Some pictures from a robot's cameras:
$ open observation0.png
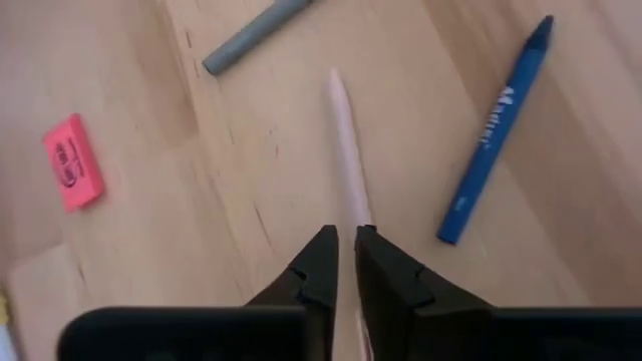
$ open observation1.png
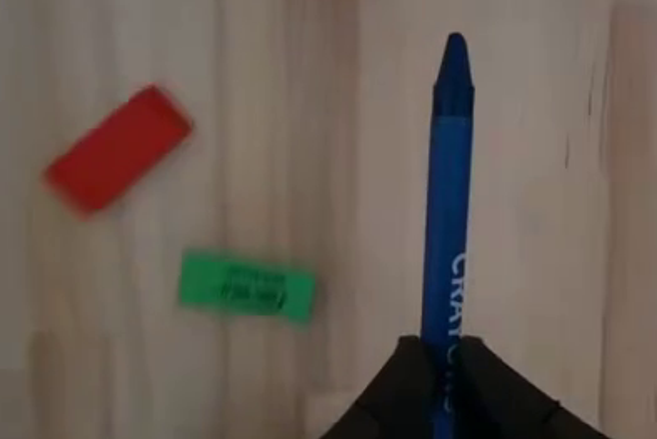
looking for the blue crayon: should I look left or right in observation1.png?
Right

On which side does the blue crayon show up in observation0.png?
Right

